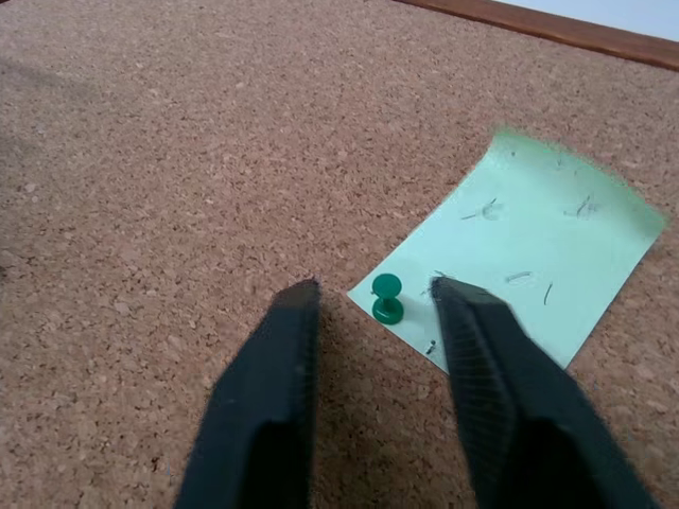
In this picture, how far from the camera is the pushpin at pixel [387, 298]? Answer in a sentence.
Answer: The camera is separated from the pushpin at pixel [387, 298] by 102 mm.
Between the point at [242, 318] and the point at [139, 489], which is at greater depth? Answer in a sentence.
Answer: When the point at [242, 318] and the point at [139, 489] are compared by camera distance, the farther is the point at [242, 318].
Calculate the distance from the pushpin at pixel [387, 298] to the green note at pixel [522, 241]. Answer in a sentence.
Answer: The distance of the pushpin at pixel [387, 298] from the green note at pixel [522, 241] is about 43 mm.
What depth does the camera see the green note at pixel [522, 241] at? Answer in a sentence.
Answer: From the viewpoint of this photo, the green note at pixel [522, 241] is 114 mm away.
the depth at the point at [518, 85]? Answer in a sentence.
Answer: The distance between the camera and the point at [518, 85] comes out to 157 mm.
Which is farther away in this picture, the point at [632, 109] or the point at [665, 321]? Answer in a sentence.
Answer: Out of the point at [632, 109] and the point at [665, 321], the one further from the camera is the point at [632, 109].
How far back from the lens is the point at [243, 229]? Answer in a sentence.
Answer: The point at [243, 229] lies at roughly 123 mm from the camera.
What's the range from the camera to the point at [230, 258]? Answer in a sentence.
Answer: The point at [230, 258] appears at a camera distance of 117 mm.
